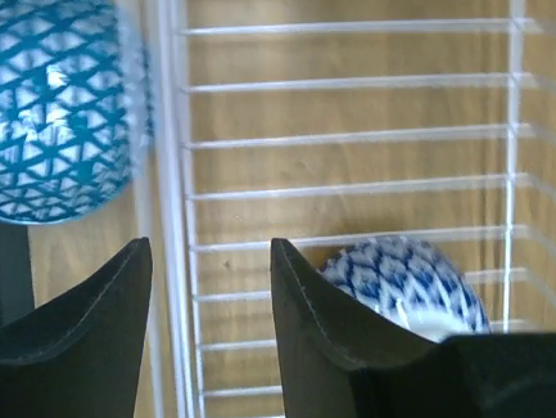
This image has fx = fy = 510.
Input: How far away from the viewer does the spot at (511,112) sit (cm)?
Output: About 33.2 cm.
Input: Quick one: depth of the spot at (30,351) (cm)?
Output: About 6.9 cm.
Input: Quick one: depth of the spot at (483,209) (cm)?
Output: About 34.0 cm.
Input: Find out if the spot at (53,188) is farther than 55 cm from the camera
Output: Nope.
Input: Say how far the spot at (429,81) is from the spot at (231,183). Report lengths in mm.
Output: About 138 mm.
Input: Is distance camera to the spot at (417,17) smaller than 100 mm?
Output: Nope.
